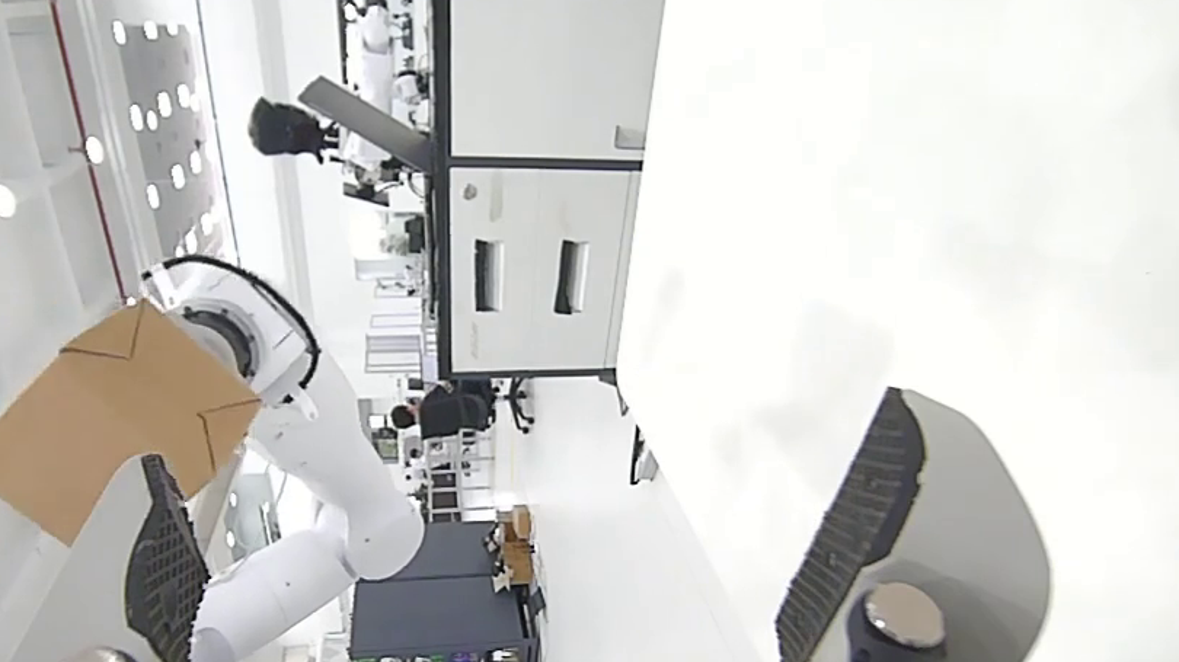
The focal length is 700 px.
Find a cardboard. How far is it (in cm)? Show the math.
Position in the image: (133, 387)
Opposite edges: (37, 522), (198, 345)
Apparent size = √((198 − 37)² + (522 − 345)²) = 239 px
Real size ≈ 10.5 cm
Depth = focal length × real size ÷ apparent size = 700 × 10.5 ÷ 239 = 30.8 cm
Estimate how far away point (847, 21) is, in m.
0.395
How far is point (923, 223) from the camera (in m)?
0.345
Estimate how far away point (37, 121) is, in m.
6.466
